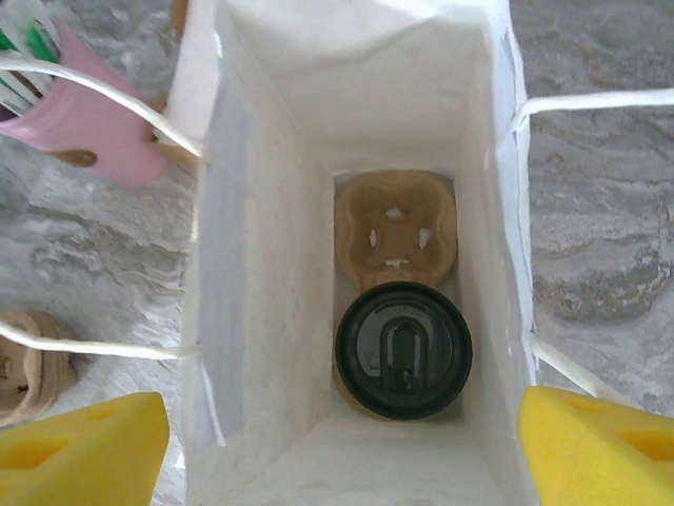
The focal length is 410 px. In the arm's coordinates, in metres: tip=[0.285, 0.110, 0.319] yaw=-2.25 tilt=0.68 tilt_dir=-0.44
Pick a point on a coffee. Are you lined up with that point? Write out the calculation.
Coffee: at (402, 351)
Spot straight below the gripper: (394, 366)
Gap right in the picture ≈ 0.005 m
Gap up in the picture ≈ 0.009 m
Picture right, in the arm's axes = (cos(yaw), sin(yaw)) = (cos(-2.25), sin(-2.25)) = (-0.628, -0.778)
Picture up, in the arm's axes = (-sin(yaw), cos(yaw)) = (0.778, -0.628)
Move = gap right * picture right + gap up * picture up = 0.005 * (-0.628, -0.778) + 0.009 * (0.778, -0.628) = (0.004, -0.010) m
Goal = tip + move = (0.285, 0.110) + (0.004, -0.010) = (0.289, 0.100) m
Length of the move = sqrt(0.004^2 + (-0.010)^2) = 0.011 m
Lined up (within 0.02 m)? 0.011 < 0.02, so yes
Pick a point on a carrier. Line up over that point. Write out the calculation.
Carrier: at (395, 226)
Spot straight below the gripper: (394, 366)
Gap right in the picture ≈ -0.003 m
Gap up in the picture ≈ 0.128 m
Picture right, in the arm's axes = (cos(yaw), sin(yaw)) = (cos(-2.25), sin(-2.25)) = (-0.628, -0.778)
Picture up, in the arm's axes = (-sin(yaw), cos(yaw)) = (0.778, -0.628)
Move = gap right * picture right + gap up * picture up = -0.003 * (-0.628, -0.778) + 0.128 * (0.778, -0.628) = (0.101, -0.078) m
Goal = tip + move = (0.285, 0.110) + (0.101, -0.078) = (0.386, 0.032) m
Length of the move = sqrt(0.101^2 + (-0.078)^2) = 0.128 m
Lined up before moving (within 0.02 m)? 0.128 >= 0.02, so no
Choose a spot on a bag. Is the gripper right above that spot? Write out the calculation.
Bag: at (254, 265)
Spot straight below the gripper: (394, 366)
Gap right in the picture ≈ -0.063 m
Gap up in the picture ≈ 0.054 m
Picture right, in the arm's axes = (cos(yaw), sin(yaw)) = (cos(-2.25), sin(-2.25)) = (-0.628, -0.778)
Picture up, in the arm's axes = (-sin(yaw), cos(yaw)) = (0.778, -0.628)
Move = gap right * picture right + gap up * picture up = -0.063 * (-0.628, -0.778) + 0.054 * (0.778, -0.628) = (0.082, 0.015) m
Goal = tip + move = (0.285, 0.110) + (0.082, 0.015) = (0.367, 0.125) m
Length of the move = sqrt(0.082^2 + 0.015^2) = 0.083 m
Lined up (within 0.02 m)? 0.083 >= 0.02, so no
